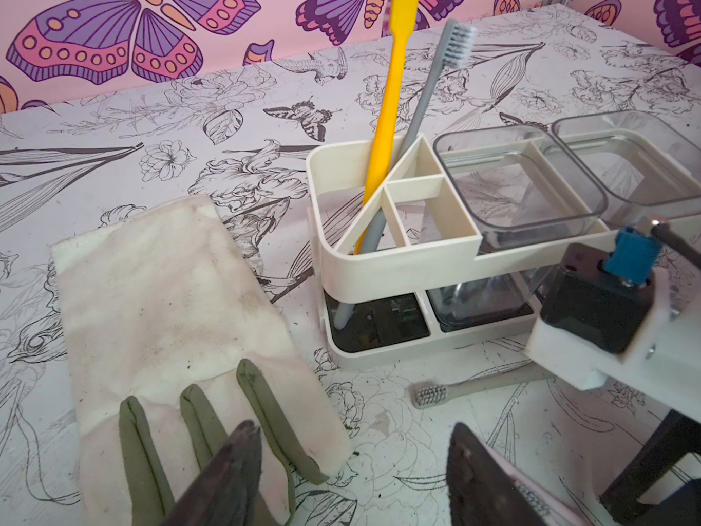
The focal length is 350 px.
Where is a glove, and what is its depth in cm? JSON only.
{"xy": [167, 291], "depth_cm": 25.6}
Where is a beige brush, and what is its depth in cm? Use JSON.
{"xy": [465, 386], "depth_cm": 22.3}
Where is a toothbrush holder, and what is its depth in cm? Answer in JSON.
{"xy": [400, 258], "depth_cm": 14.9}
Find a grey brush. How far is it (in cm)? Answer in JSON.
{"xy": [423, 104], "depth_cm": 19.2}
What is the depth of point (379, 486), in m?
0.194
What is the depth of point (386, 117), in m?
0.184
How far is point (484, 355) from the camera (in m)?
0.242
